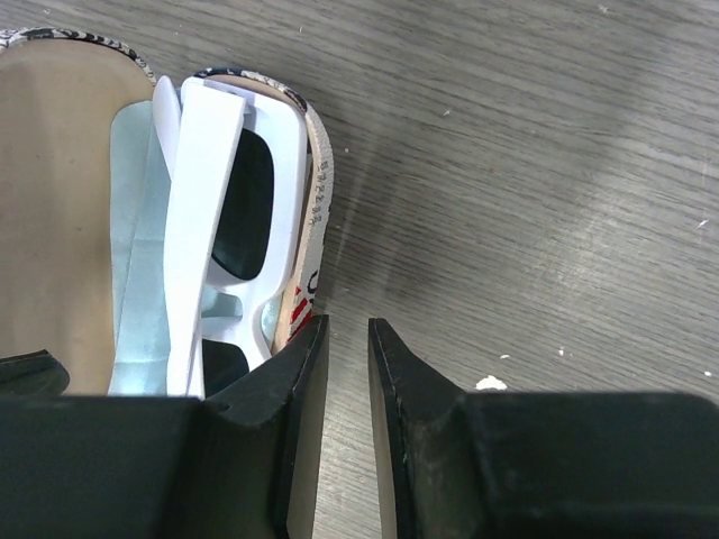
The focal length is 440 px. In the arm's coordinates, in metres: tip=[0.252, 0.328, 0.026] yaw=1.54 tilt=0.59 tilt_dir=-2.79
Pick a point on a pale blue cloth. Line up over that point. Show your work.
Pale blue cloth: at (136, 225)
Spot straight below the gripper: (356, 311)
Error right in the picture ≈ -0.063 m
Error up in the picture ≈ 0.036 m
Picture right, in the arm's axes = (cos(yaw), sin(yaw)) = (cos(1.54), sin(1.54)) = (0.031, 1.000)
Picture up, in the arm's axes = (-sin(yaw), cos(yaw)) = (-1.000, 0.031)
Move = error right * picture right + error up * picture up = -0.063 * (0.031, 1.000) + 0.036 * (-1.000, 0.031) = (-0.038, -0.062) m
New position = tip + move = (0.252, 0.328) + (-0.038, -0.062) = (0.214, 0.266) m
Distance to move = sqrt((-0.038)^2 + (-0.062)^2) = 0.073 m
Already lined up (within 0.02 m)? 0.073 >= 0.02, so no
